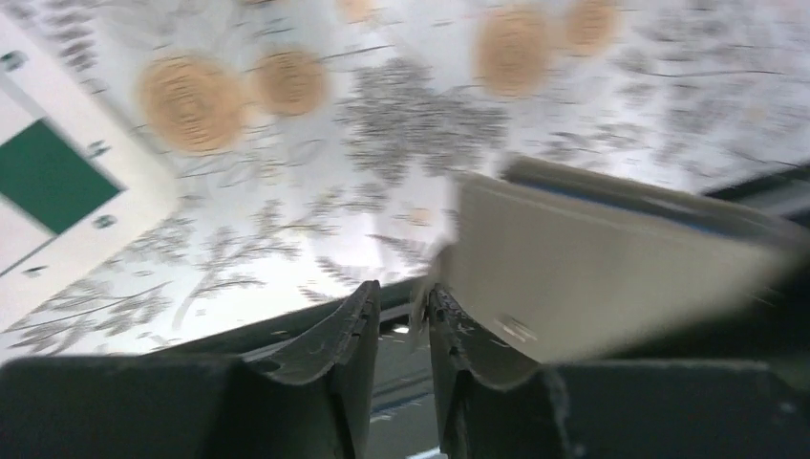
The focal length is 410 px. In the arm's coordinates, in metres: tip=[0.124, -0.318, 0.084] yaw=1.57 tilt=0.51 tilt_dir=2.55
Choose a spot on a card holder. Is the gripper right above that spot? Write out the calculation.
Card holder: at (594, 260)
Going straight down, the gripper lands at: (361, 211)
Gap right in the image ≈ 0.039 m
Gap up in the image ≈ 0.029 m (measured in the arm's xy plane; from this camera angle, the point appears below the landing spot)
Image right, in the arm's axes = (cos(yaw), sin(yaw)) = (cos(1.57), sin(1.57)) = (0.001, 1.000)
Image up, in the arm's axes = (-sin(yaw), cos(yaw)) = (-1.000, 0.001)
Move = gap right × image right + gap up × image up = 0.039 × (0.001, 1.000) + 0.029 × (-1.000, 0.001) = (-0.029, 0.039) m
Target = tip + move = (0.124, -0.318) + (-0.029, 0.039) = (0.095, -0.279) m
Distance to move = √((-0.029)² + 0.039²) = 0.049 m
Lined up (within 0.02 m)? 0.049 ≥ 0.02, so no
